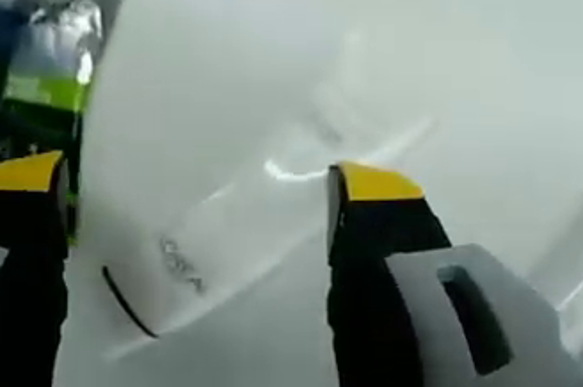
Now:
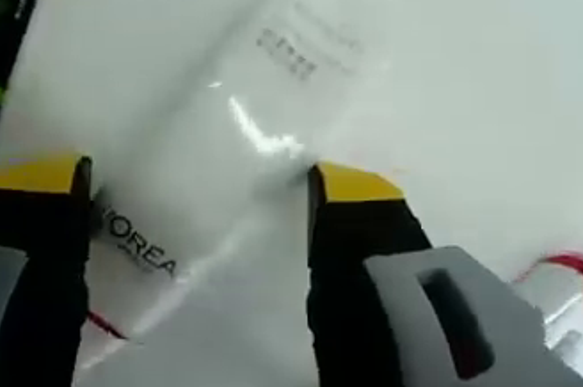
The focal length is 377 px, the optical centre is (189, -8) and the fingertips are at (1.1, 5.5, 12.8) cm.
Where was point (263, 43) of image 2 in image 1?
[290, 114]
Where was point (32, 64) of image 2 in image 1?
[94, 170]
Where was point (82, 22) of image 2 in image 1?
[122, 129]
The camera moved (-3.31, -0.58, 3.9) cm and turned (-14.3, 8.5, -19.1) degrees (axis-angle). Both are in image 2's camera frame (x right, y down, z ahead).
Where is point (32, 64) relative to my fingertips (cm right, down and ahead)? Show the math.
Match in image 1: (94, 170)
Lens distortion: too large to triangulate
Depth by eye ≈ 14.1 cm
Right of the camera ≈ -6.3 cm
Down from the camera ≈ 2.9 cm
Offset = (right, down, depth) - fingertips = (-6.3, 2.9, 14.1) - (1.1, 5.5, 12.8) = (-7.4, -2.6, 1.3) cm
Would closing now pinch that exact spot? no
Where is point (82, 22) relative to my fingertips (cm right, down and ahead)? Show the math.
Match in image 1: (122, 129)
Lens distortion: too large to triangulate
Depth by eye ≈ 14.6 cm
Right of the camera ≈ -4.3 cm
Down from the camera ≈ 1.2 cm
Offset = (right, down, depth) - fingertips = (-4.3, 1.2, 14.6) - (1.1, 5.5, 12.8) = (-5.4, -4.3, 1.8) cm
Would closing now pinch that exact spot? no
